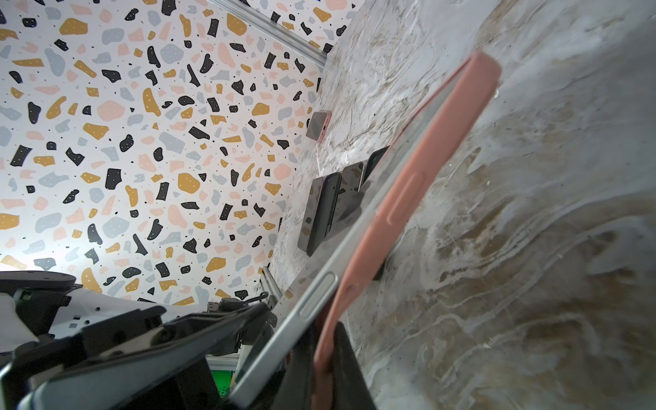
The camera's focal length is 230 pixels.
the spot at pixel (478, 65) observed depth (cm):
7
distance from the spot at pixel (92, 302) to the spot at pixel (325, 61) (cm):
85
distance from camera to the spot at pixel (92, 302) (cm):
29
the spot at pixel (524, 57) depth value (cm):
17
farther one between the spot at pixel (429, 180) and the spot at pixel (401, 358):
spot at pixel (401, 358)
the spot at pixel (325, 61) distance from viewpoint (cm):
83
